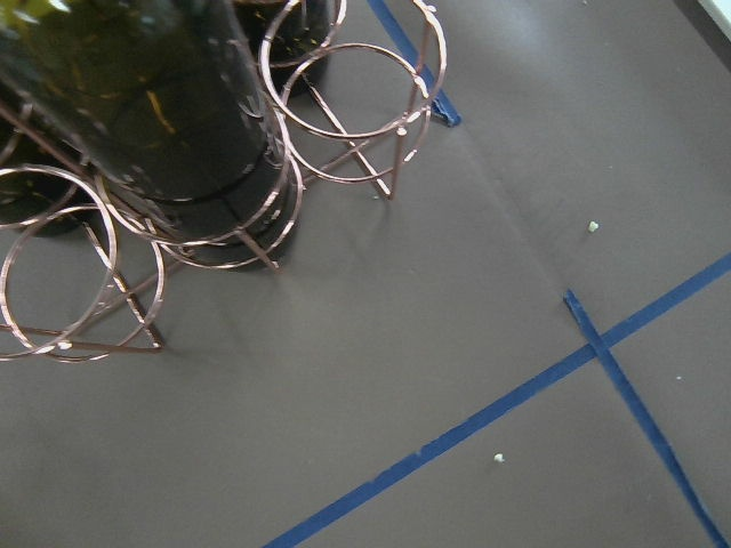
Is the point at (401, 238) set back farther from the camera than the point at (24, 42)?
yes
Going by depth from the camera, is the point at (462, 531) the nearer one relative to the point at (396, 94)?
yes
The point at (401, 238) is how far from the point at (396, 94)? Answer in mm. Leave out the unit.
103
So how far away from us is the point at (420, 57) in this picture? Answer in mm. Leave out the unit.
369
